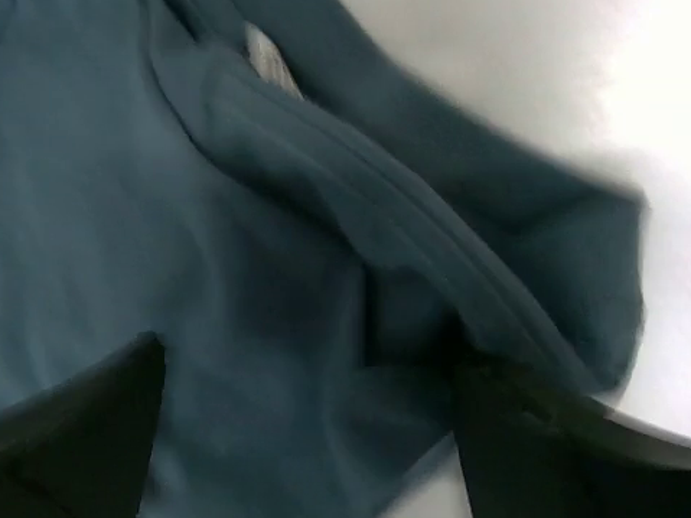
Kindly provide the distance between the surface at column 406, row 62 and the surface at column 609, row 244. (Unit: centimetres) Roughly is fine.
roughly 6 cm
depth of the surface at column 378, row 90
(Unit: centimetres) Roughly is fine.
roughly 14 cm
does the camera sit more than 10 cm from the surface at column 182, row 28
yes
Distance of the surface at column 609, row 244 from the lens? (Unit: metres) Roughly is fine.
roughly 0.13 m
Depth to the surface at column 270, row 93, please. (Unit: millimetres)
roughly 135 mm
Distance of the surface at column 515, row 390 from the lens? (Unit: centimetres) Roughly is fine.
roughly 10 cm
